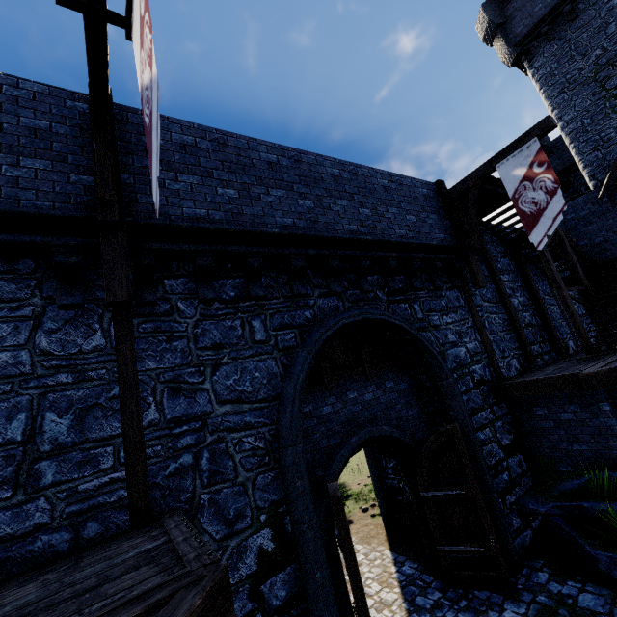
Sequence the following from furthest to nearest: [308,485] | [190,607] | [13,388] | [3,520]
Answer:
[308,485], [13,388], [3,520], [190,607]

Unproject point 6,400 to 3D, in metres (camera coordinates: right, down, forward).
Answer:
(-3.87, 1.18, 3.96)

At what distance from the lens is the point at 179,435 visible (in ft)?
15.8

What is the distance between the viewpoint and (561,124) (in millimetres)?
15992

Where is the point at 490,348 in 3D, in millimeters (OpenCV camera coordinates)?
(5771, 1271, 9797)

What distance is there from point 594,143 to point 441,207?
11276mm

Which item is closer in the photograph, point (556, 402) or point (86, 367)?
point (86, 367)

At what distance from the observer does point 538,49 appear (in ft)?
54.0

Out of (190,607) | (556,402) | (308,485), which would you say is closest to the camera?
(190,607)

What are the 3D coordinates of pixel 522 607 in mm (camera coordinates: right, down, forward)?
(4315, 6049, 6234)

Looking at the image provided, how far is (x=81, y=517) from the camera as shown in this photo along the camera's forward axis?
394 cm

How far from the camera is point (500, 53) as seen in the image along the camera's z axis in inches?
702

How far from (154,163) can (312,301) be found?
441 cm

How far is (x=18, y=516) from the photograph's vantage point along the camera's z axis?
12.1ft

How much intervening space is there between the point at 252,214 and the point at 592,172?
1802 cm

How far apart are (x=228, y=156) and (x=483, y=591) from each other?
11.1 metres

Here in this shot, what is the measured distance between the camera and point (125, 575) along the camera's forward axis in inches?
109

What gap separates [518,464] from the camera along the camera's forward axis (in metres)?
8.67

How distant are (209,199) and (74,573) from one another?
559 centimetres

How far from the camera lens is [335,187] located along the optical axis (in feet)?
26.3

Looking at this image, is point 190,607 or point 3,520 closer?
point 190,607

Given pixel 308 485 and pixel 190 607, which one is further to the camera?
pixel 308 485

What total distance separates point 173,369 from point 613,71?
22098 mm
